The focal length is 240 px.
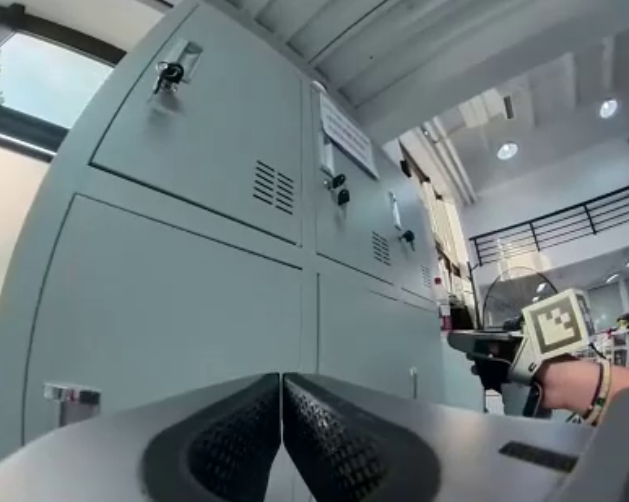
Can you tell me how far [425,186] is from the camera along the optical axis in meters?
5.293

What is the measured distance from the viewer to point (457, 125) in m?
4.542

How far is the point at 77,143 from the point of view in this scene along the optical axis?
14.6 cm

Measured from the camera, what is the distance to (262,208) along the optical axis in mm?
295

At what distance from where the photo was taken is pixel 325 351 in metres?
0.315

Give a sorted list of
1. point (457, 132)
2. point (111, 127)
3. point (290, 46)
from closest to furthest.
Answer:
point (111, 127)
point (290, 46)
point (457, 132)

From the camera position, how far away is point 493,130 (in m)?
4.533

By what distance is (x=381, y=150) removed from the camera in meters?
0.729

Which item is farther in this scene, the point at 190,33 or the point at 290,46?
the point at 290,46

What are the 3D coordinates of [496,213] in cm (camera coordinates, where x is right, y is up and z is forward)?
(474.7, 96.9, 576.7)

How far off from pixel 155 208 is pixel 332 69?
1736 mm

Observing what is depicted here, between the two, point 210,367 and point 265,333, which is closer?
point 210,367

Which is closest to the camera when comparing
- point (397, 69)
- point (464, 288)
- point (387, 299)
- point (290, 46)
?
point (387, 299)

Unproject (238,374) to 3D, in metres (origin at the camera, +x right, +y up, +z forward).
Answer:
(-0.071, -0.120, 0.214)

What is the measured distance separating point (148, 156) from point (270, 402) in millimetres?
236

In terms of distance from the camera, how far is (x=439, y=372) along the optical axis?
0.647 m

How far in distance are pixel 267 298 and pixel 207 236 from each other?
94mm

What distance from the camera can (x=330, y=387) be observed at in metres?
0.095

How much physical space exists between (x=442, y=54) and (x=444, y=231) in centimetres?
448.2

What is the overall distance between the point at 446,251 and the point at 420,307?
4855 millimetres

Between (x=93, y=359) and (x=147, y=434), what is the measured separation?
13.8 cm

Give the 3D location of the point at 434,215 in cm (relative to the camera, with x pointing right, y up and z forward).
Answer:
(255.2, 75.4, 503.1)

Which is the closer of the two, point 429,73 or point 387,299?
point 387,299
